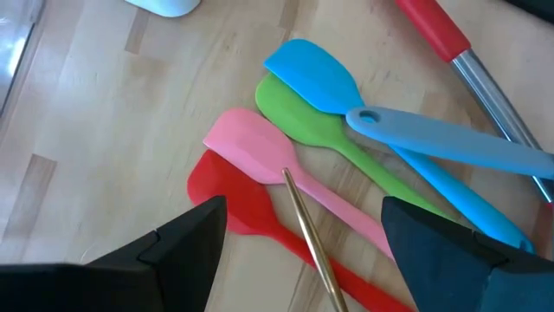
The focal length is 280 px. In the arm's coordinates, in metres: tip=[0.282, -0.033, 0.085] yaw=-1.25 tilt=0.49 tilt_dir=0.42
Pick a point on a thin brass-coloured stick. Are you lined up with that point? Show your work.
Thin brass-coloured stick: at (308, 226)
Where the gripper would land: (301, 204)
Offset right in the picture ≈ 0.005 m
Offset up in the picture ≈ -0.014 m
Picture right, in the arm's axes = (cos(yaw), sin(yaw)) = (cos(-1.25), sin(-1.25)) = (0.315, -0.949)
Picture up, in the arm's axes = (-sin(yaw), cos(yaw)) = (0.949, 0.315)
Move = offset right × picture right + offset up × picture up = 0.005 × (0.315, -0.949) + (-0.014) × (0.949, 0.315) = (-0.012, -0.009) m
Target = tip + move = (0.282, -0.033) + (-0.012, -0.009) = (0.270, -0.042) m
Distance to move = √((-0.012)² + (-0.009)²) = 0.015 m
Lined up (within 0.02 m)? 0.015 < 0.02, so yes
